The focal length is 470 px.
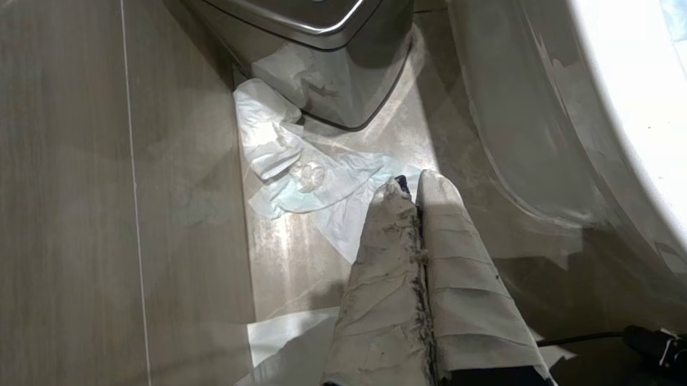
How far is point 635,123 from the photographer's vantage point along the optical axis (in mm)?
234

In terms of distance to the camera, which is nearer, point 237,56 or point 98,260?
point 98,260

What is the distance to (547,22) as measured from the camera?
0.275 metres

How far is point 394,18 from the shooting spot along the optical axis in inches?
19.74

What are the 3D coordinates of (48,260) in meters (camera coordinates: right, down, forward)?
(-0.178, 0.041, 0.292)

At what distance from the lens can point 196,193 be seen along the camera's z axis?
1.715ft

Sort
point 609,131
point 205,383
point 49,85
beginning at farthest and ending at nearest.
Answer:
point 205,383
point 49,85
point 609,131

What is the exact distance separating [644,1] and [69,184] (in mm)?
362

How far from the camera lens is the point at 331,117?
0.638 m

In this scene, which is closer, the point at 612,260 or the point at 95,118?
the point at 95,118

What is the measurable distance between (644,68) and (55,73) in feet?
1.176

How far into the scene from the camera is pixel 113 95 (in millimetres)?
392

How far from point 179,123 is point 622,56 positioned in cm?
41.2

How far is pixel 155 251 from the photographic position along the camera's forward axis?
0.421 metres

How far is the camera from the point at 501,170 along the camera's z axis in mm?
649

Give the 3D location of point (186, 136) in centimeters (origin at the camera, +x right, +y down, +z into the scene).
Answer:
(-16.6, -5.9, 51.7)

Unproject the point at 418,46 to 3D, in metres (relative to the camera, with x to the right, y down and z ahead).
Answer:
(0.111, -0.212, 0.688)

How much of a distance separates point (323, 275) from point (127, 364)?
0.320m

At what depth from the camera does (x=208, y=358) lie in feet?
1.622

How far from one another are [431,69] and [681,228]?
502mm

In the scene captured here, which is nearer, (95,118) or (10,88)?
(10,88)

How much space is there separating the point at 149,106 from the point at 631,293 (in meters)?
0.596

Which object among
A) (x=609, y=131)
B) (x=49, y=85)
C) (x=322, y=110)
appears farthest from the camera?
(x=322, y=110)
